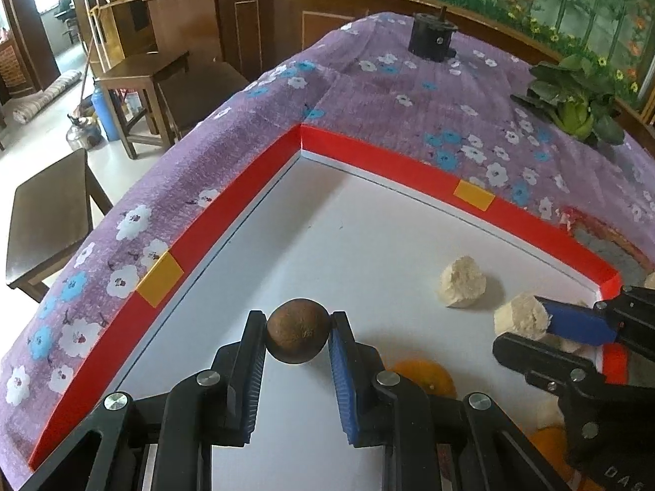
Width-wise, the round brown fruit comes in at 2.3 cm.
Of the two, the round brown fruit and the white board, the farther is the white board.
